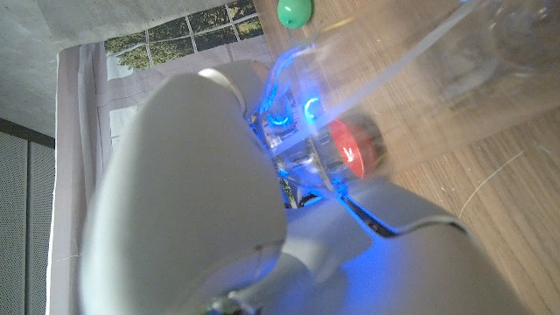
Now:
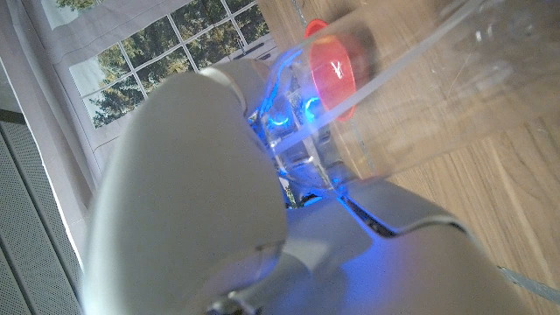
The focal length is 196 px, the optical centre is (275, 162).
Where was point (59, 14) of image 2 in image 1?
[117, 70]
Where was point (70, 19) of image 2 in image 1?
[124, 75]
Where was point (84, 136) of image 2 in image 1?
[100, 172]
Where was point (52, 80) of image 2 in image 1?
[91, 119]
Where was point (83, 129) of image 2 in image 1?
[102, 165]
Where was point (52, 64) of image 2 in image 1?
[97, 106]
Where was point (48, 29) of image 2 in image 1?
[104, 79]
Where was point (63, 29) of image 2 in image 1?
[116, 81]
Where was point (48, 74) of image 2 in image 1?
[90, 114]
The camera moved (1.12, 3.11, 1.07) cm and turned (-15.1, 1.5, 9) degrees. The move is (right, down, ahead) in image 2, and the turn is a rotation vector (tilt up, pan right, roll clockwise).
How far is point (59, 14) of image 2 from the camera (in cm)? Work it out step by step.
Same point in image 1: (117, 70)
Lens distortion: small, but non-square pixels can throw off triangulation
Estimated depth ≈ 70.8 cm
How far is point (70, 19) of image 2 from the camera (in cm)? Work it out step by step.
Same point in image 1: (124, 75)
Lens distortion: small, but non-square pixels can throw off triangulation
Estimated depth ≈ 70.7 cm
